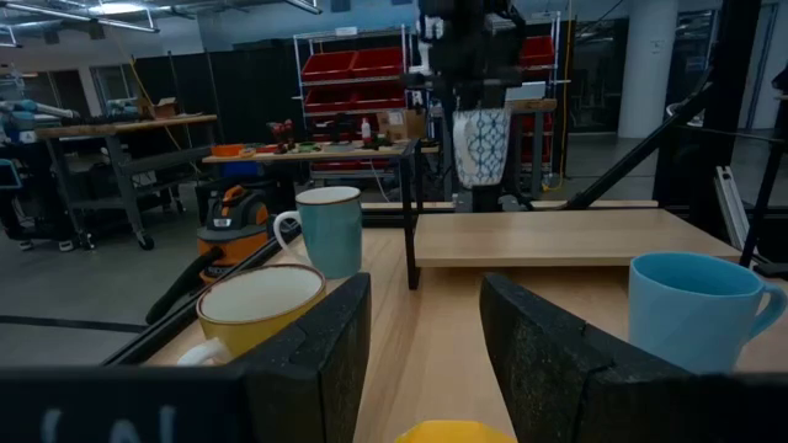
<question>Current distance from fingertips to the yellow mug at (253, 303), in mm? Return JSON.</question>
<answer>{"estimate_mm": 215}</answer>
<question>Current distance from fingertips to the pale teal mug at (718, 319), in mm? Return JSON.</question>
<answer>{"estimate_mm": 305}</answer>
